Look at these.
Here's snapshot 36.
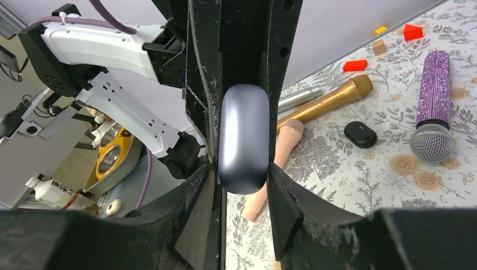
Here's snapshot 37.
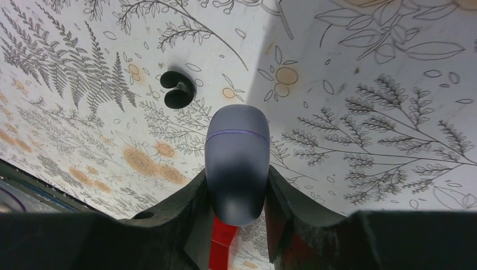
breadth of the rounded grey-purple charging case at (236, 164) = 2.9 centimeters.
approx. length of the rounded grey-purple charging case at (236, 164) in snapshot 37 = 5.9 centimeters.
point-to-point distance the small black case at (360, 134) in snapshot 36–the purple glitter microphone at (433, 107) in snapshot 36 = 11.0 centimeters.
